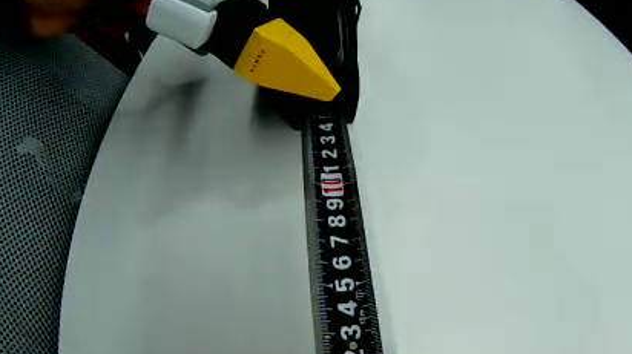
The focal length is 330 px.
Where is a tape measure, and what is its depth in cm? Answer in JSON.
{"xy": [345, 310], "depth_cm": 11.6}
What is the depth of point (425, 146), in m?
0.182
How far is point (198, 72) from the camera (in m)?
0.227
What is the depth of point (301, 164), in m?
0.178
